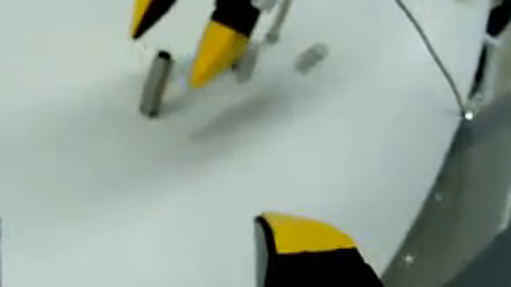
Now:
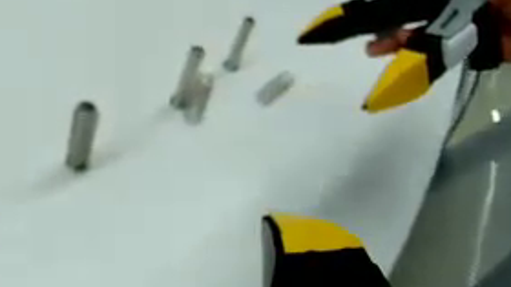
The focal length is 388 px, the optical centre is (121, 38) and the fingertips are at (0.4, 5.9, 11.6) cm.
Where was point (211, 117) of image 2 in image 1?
[255, 83]
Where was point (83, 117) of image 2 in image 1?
[159, 70]
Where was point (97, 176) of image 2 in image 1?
[163, 126]
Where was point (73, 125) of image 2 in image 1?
[148, 78]
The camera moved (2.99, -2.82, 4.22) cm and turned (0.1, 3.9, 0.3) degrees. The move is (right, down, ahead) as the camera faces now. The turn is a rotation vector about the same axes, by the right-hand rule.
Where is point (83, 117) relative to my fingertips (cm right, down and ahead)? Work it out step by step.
Match in image 1: (159, 70)
Lens distortion: small
With the camera's turn undone = (159, 70) rotated by (-0.1, -3.9, -0.3) degrees = (133, 70)
Parallax in x = 133 - 83 = 50 px
Pixels from centre = 133 - 121 = 12 px
Depth = (focal length * move right - pixels from centre * move ahead) / parallax = (388 * 2.99 - 12 * 4.22) / 50 = (1160.12 - 50.64) / 50 = 1109.48 / 50 = 22.2 cm
Right of the camera = (x - centre x) * depth / focal length = (83 - 121) * 22.2 / 388 = -2.2 cm
Down from the camera = (y - centre y) * depth / focal length = (117 - 38) * 22.2 / 388 = 4.5 cm
From the fingertips = (right, down, depth) - fingertips = (-2.2, 4.5, 22.2) - (0.4, 5.9, 11.6) = (-2.6, -1.4, 10.6) cm
Between the fingers? no
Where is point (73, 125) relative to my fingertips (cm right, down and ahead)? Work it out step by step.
Match in image 1: (148, 78)
Lens distortion: small
With the camera's turn undone = (148, 78) rotated by (-0.1, -3.9, -0.3) degrees = (122, 79)
Parallax in x = 122 - 73 = 49 px
Pixels from centre = 122 - 121 = 1 px
Depth = (focal length * move right - pixels from centre * move ahead) / parallax = (388 * 2.99 - 1 * 4.22) / 49 = (1160.12 - 4.22) / 49 = 1155.9 / 49 = 23.6 cm
Right of the camera = (x - centre x) * depth / focal length = (73 - 121) * 23.6 / 388 = -2.9 cm
Down from the camera = (y - centre y) * depth / focal length = (125 - 38) * 23.6 / 388 = 5.3 cm
From the fingertips = (right, down, depth) - fingertips = (-2.9, 5.3, 23.6) - (0.4, 5.9, 11.6) = (-3.3, -0.6, 12.0) cm
Between the fingers? no
